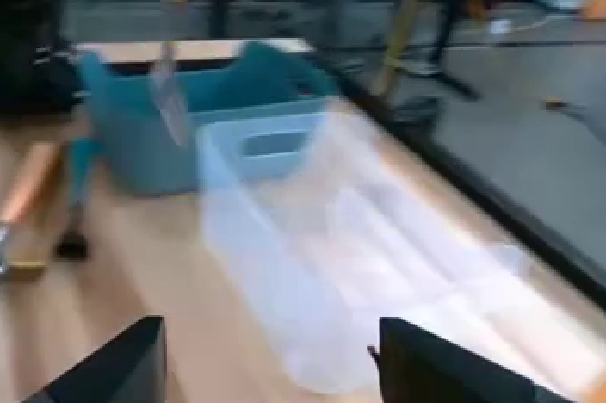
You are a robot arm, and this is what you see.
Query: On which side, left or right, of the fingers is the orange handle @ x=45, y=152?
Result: left
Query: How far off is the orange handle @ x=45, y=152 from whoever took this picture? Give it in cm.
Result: about 48.7 cm
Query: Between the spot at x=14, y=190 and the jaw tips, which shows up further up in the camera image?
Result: the spot at x=14, y=190
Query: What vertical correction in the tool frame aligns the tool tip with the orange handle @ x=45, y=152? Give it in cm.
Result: down by 4.4 cm
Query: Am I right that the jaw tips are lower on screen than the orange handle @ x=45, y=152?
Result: yes
